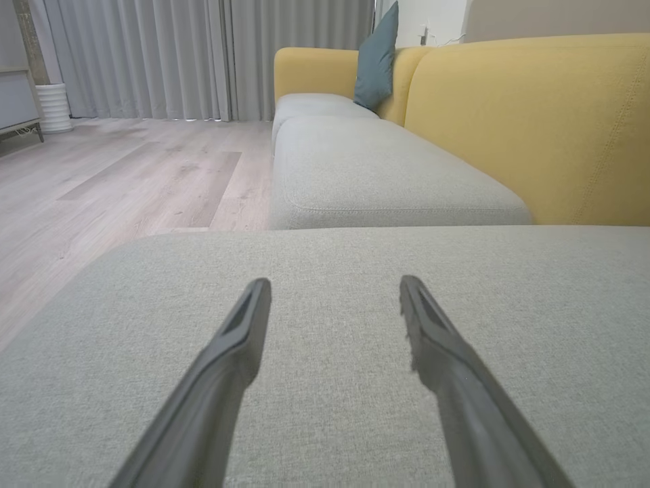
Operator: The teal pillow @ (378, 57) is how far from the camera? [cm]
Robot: 178.2
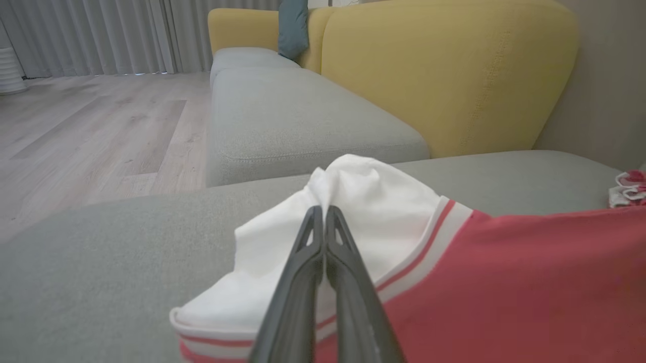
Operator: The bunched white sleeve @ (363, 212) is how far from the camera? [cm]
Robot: 11.7
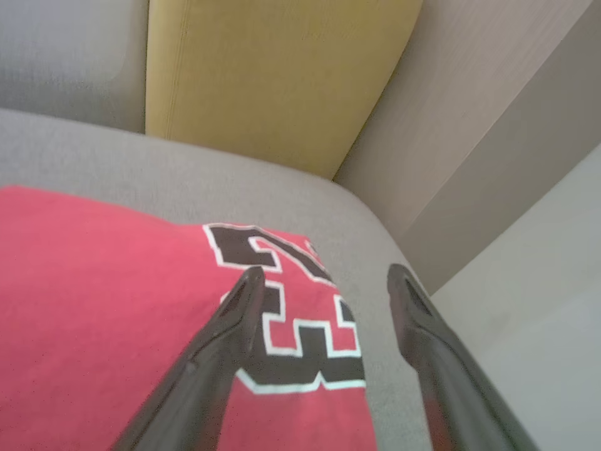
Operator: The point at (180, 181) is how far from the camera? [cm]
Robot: 28.1
